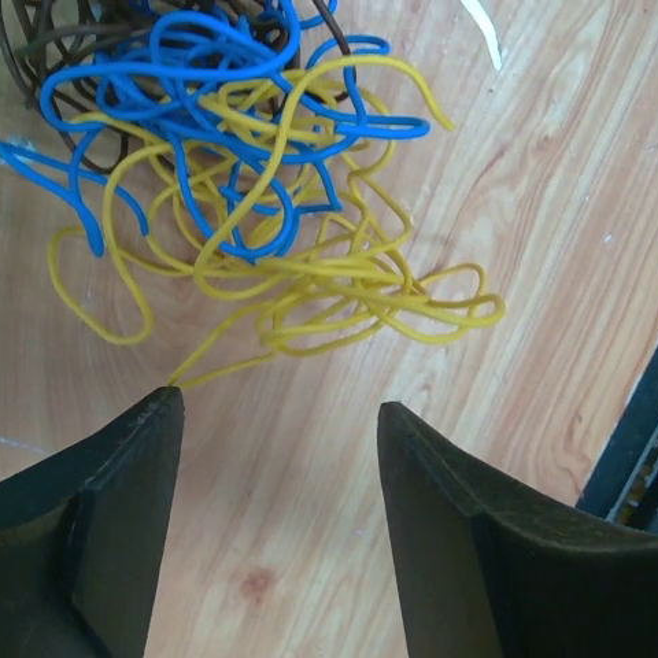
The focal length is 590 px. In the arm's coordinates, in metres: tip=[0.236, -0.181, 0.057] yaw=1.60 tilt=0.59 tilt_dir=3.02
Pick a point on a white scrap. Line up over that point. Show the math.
White scrap: pixel (487, 34)
Going straight down, the gripper lands at: (266, 350)
Error right in the picture ≈ 0.064 m
Error up in the picture ≈ 0.097 m
Picture right, in the arm's axes = (cos(yaw), sin(yaw)) = (cos(1.60), sin(1.60)) = (-0.029, 1.000)
Picture up, in the arm's axes = (-sin(yaw), cos(yaw)) = (-1.000, -0.029)
Move = error right · picture right + error up · picture up = 0.064 · (-0.029, 1.000) + 0.097 · (-1.000, -0.029) = (-0.099, 0.061) m
New position = tip + move = (0.236, -0.181) + (-0.099, 0.061) = (0.137, -0.120) m
Length of the move = √((-0.099)² + 0.061²) = 0.116 m
Lined up already (within 0.02 m)? 0.116 ≥ 0.02, so no
